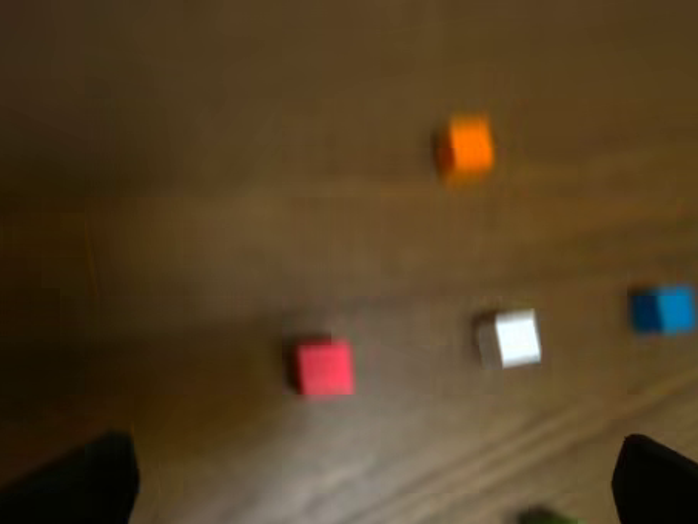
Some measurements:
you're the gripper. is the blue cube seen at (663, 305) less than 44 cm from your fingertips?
yes
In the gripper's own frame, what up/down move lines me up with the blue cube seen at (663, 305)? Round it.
down 9 cm
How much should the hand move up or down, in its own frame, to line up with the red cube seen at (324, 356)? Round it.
down 8 cm
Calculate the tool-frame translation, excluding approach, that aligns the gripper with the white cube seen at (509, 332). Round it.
right 7 cm, down 8 cm
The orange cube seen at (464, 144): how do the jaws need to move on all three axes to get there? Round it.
right 4 cm, up 1 cm, forward 25 cm
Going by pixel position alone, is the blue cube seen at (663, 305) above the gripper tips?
yes
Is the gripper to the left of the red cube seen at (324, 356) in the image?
no
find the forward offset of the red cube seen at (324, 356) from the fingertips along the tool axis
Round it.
approx. 14 cm
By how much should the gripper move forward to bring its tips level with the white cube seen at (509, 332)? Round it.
approx. 18 cm
